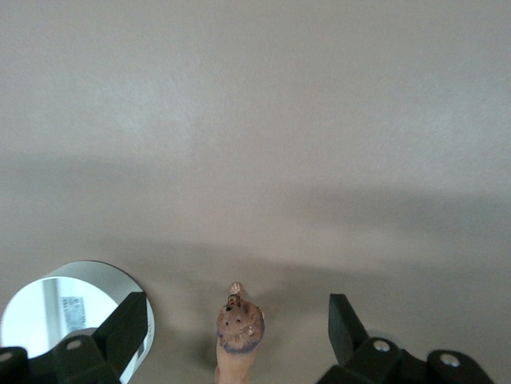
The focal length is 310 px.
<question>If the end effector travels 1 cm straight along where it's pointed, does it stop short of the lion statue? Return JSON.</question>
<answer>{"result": true}</answer>
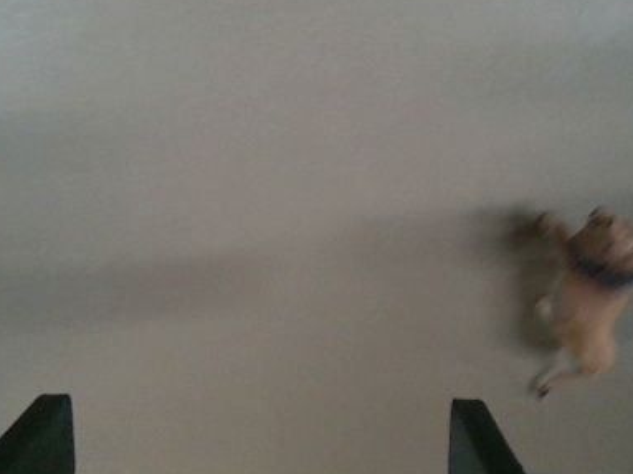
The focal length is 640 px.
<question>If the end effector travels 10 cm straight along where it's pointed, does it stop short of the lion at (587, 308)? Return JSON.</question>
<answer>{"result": true}</answer>
